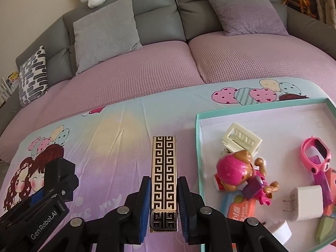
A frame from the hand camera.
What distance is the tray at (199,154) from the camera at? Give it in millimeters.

202 millimeters or so.

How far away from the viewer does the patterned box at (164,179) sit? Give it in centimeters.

Maybe 11.3 centimeters.

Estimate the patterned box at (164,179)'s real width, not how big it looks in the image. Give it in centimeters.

The patterned box at (164,179): about 1.9 centimeters.

